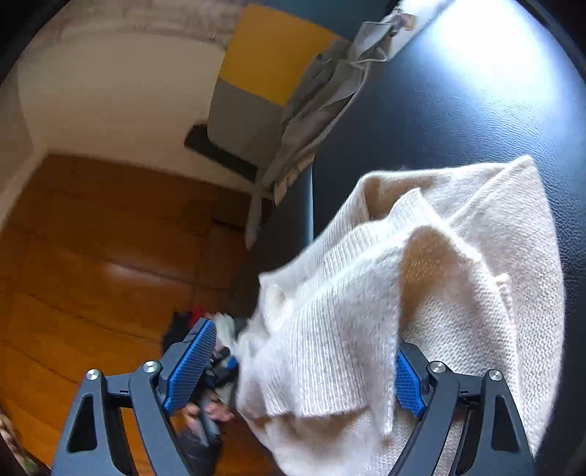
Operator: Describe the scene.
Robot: A wide-angle, tilted view shows a gripper with black and blue fingers at a crumpled, cream-coloured textured fabric on a dark surface. Farther back are a grey cloth and a yellow area. A brown floor and a blurry dark mechanical object appear to the left.
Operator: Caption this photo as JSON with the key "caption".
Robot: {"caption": "A blue-and-black gripper at a crumpled cream fabric on a dark surface"}
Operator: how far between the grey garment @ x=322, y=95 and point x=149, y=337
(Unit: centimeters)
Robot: 137.5 cm
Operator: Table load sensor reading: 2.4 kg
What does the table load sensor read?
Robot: 2.4 kg
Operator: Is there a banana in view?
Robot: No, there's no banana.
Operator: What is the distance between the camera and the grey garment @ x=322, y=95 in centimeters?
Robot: 57.5 cm
